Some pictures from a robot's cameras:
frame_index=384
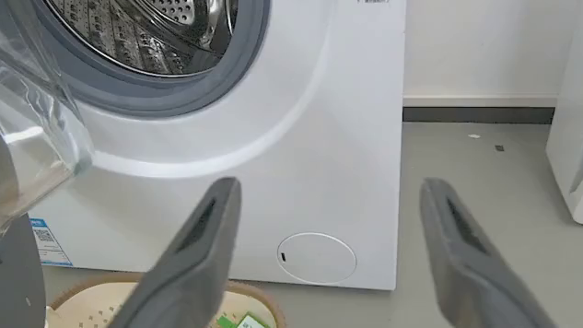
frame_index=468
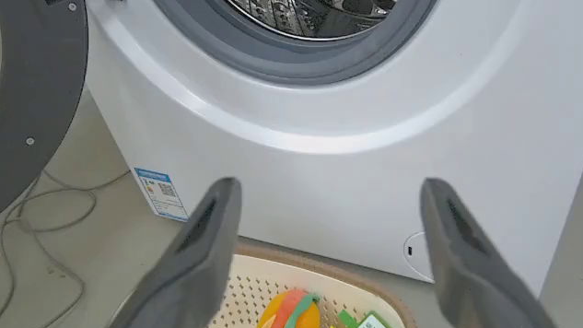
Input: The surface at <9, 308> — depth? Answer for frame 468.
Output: 74.7 cm
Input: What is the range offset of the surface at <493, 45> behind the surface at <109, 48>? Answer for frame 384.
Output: 12.0 cm
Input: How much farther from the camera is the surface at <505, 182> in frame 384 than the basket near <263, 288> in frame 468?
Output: 28.6 cm
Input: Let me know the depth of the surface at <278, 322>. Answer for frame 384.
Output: 49.5 cm
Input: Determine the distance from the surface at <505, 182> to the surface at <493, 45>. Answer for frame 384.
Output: 28.5 cm
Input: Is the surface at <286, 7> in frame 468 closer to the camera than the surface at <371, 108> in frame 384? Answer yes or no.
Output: No
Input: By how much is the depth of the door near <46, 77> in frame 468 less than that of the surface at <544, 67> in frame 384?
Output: 41.0 cm
